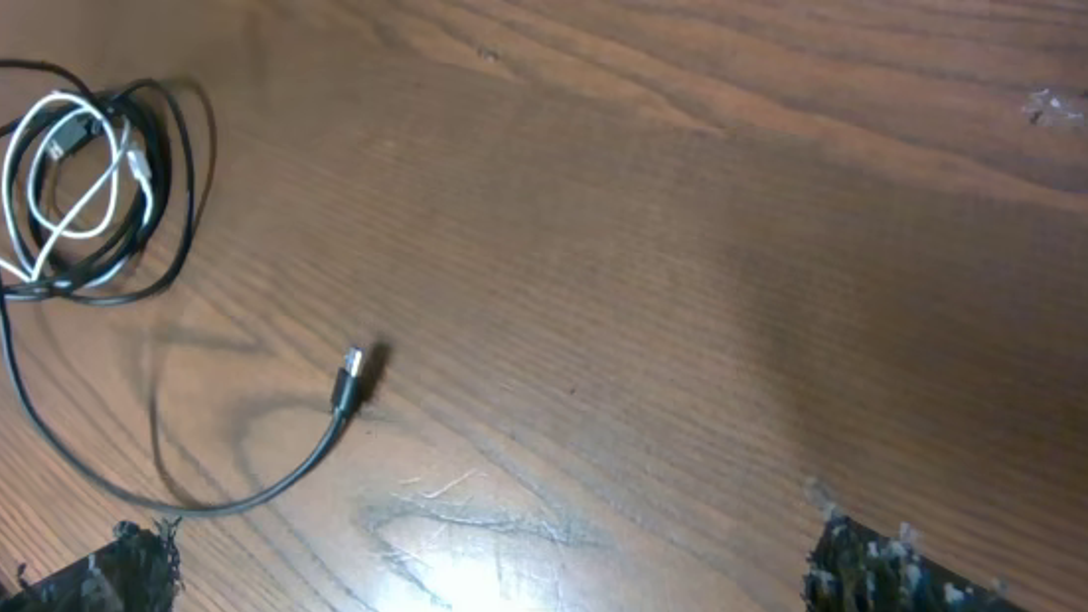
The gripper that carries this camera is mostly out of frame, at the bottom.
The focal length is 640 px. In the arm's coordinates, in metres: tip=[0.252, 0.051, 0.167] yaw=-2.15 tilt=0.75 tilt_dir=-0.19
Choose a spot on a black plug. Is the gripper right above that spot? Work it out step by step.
Black plug: pixel (352, 366)
Going straight down, the gripper lands at: (629, 545)
Gap right in the picture ≈ -0.130 m
Gap up in the picture ≈ 0.084 m
Picture right, in the arm's axes = (cos(yaw), sin(yaw)) = (cos(-2.15), sin(-2.15)) = (-0.547, -0.837)
Picture up, in the arm's axes = (-sin(yaw), cos(yaw)) = (0.837, -0.547)
Move = gap right · picture right + gap up · picture up = -0.130 · (-0.547, -0.837) + 0.084 · (0.837, -0.547) = (0.141, 0.063) m
Goal = tip + move = (0.252, 0.051) + (0.141, 0.063) = (0.393, 0.114) m
Distance to move = √(0.141² + 0.063²) = 0.154 m
Lined up (within 0.02 m)? 0.154 ≥ 0.02, so no
